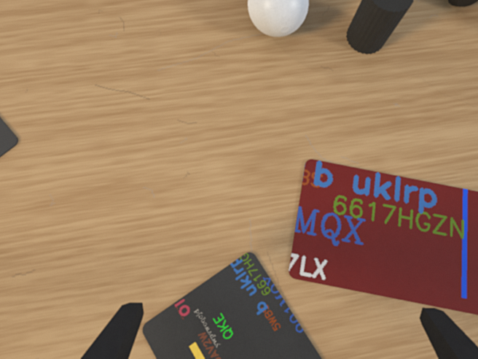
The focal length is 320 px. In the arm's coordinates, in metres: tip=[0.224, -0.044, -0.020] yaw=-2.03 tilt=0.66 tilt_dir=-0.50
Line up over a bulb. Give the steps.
Bulb: at (277, 1)
Where the gripper would land if lowered vertically: (272, 295)
Error right in the picture ≈ -0.002 m
Error up in the picture ≈ 0.125 m
Picture right, in the arm's axes = (cos(yaw), sin(yaw)) = (cos(-2.03), sin(-2.03)) = (-0.443, -0.896)
Picture up, in the arm's axes = (-sin(yaw), cos(yaw)) = (0.896, -0.443)
Move = error right * picture right + error up * picture up = -0.002 * (-0.443, -0.896) + 0.125 * (0.896, -0.443) = (0.113, -0.054) m
Target = tip + move = (0.224, -0.044) + (0.113, -0.054) = (0.337, -0.098) m
Length of the move = sqrt(0.113^2 + (-0.054)^2) = 0.125 m
Lined up before moving (within 0.02 m)? 0.125 >= 0.02, so no
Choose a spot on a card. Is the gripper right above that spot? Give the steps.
Card: at (391, 237)
Where the gripper would land if lowered vertically: (272, 295)
Error right in the picture ≈ 0.052 m
Error up in the picture ≈ 0.025 m
Picture right, in the arm's axes = (cos(yaw), sin(yaw)) = (cos(-2.03), sin(-2.03)) = (-0.443, -0.896)
Picture up, in the arm's axes = (-sin(yaw), cos(yaw)) = (0.896, -0.443)
Move = error right * picture right + error up * picture up = 0.052 * (-0.443, -0.896) + 0.025 * (0.896, -0.443) = (-0.001, -0.058) m
Target = tip + move = (0.224, -0.044) + (-0.001, -0.058) = (0.223, -0.102) m
Length of the move = sqrt((-0.001)^2 + (-0.058)^2) = 0.058 m
Lined up (within 0.02 m)? 0.058 >= 0.02, so no
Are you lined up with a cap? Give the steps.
Cap: at (379, 12)
Where the gripper would land if lowered vertically: (272, 295)
Error right in the picture ≈ 0.043 m
Error up in the picture ≈ 0.120 m
Picture right, in the arm's axes = (cos(yaw), sin(yaw)) = (cos(-2.03), sin(-2.03)) = (-0.443, -0.896)
Picture up, in the arm's axes = (-sin(yaw), cos(yaw)) = (0.896, -0.443)
Move = error right * picture right + error up * picture up = 0.043 * (-0.443, -0.896) + 0.120 * (0.896, -0.443) = (0.088, -0.092) m
Target = tip + move = (0.224, -0.044) + (0.088, -0.092) = (0.312, -0.136) m
Length of the move = sqrt(0.088^2 + (-0.092)^2) = 0.127 m
Lined up (within 0.02 m)? 0.127 >= 0.02, so no
